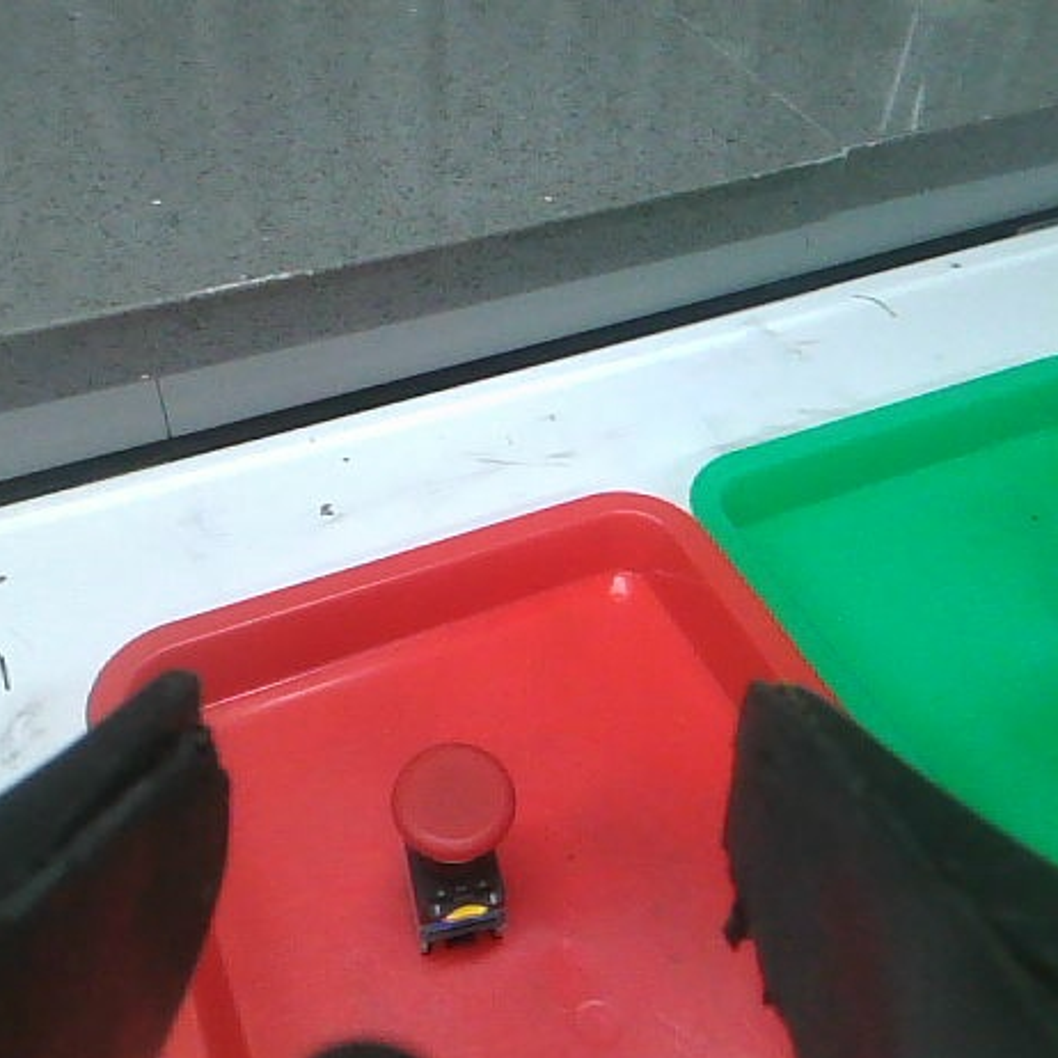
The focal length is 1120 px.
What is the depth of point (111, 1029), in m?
0.088
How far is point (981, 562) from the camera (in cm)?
51.8
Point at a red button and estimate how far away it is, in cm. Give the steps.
Position in the image: (452, 791)
Endpoints: (392, 802), (514, 802)
Span in the image = 514 - 392 = 122 px
Actual span: about 3.7 cm
Depth = focal length * actual span / span in the image = 1120 * 3.7 / 122 = 34.0 cm
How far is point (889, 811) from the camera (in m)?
0.085
